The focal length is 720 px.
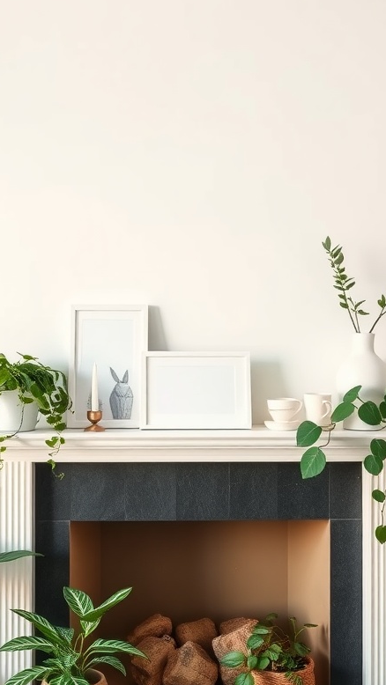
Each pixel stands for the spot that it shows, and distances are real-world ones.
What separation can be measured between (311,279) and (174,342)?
1.71 ft

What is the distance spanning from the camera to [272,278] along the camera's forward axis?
2.48 meters

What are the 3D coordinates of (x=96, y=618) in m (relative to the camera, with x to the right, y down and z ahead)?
(-0.28, 0.80, 2.06)

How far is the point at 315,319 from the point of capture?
8.17ft

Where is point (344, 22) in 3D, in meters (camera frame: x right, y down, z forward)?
(0.52, -1.11, 2.51)

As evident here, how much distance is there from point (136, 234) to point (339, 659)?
1554mm

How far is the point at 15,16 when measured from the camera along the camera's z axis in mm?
2471

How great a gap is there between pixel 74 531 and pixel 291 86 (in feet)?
5.52

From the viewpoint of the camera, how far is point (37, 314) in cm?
245

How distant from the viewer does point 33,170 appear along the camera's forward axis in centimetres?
247

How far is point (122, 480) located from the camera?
7.45ft

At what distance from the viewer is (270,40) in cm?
250

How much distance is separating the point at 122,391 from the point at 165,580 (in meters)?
0.79

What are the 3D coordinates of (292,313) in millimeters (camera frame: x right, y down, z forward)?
(343, -102, 2484)

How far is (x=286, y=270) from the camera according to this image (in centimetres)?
249

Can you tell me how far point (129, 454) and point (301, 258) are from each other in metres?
0.90

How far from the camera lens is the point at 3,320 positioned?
2.45m

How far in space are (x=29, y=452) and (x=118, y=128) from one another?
114 centimetres
